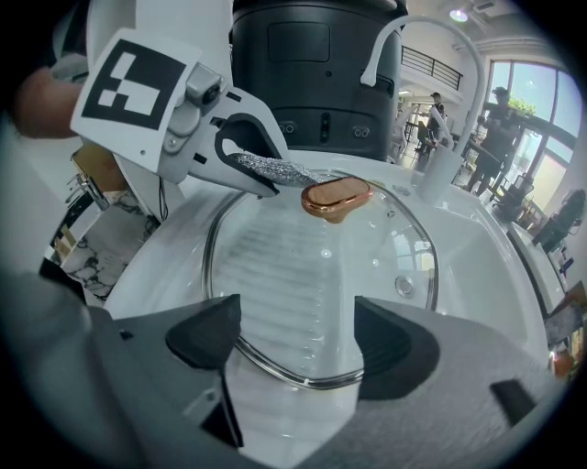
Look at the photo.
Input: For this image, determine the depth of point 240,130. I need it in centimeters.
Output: 12.4 cm, roughly.
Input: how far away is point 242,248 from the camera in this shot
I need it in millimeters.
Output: 189 mm or so.
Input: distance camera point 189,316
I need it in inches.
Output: 1.8 in or so.
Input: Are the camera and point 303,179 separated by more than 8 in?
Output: nope
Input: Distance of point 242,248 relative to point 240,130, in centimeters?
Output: approx 15.0 cm
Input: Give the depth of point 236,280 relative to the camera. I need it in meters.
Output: 0.154 m.
